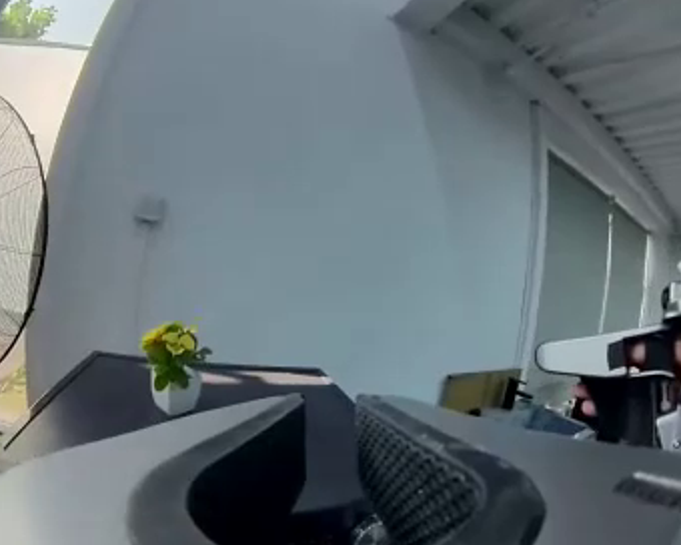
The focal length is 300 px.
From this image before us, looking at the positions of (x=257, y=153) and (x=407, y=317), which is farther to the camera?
(x=407, y=317)

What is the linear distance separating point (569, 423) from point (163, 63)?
243.1 cm

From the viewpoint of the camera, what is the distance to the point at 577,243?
7.447 feet

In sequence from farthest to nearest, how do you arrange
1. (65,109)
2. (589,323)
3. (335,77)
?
(589,323) → (335,77) → (65,109)

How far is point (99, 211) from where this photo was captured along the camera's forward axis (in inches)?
31.04

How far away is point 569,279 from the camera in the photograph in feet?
7.287

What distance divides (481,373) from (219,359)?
130.4cm

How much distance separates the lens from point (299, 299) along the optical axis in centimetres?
109.0

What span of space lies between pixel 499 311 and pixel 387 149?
1073 millimetres

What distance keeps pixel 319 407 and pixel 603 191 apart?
136.48 inches

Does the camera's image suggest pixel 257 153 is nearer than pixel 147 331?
No

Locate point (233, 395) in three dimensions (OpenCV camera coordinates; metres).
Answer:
(-0.217, 0.256, 0.578)

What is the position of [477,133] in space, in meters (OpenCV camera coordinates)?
(0.735, -0.729, 1.434)

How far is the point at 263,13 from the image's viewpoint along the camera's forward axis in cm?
93.5

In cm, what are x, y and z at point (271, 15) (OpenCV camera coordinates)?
(-26.8, -103.1, 95.0)

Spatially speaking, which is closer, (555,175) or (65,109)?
(65,109)

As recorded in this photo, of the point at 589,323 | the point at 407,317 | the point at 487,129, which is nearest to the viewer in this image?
the point at 407,317

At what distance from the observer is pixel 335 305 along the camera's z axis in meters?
1.152

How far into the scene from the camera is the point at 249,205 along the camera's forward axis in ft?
3.253

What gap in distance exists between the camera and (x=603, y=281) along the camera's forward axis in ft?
8.519

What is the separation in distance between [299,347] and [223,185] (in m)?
0.644

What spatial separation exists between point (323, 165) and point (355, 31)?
26.67 inches

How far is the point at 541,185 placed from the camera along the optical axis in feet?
5.528
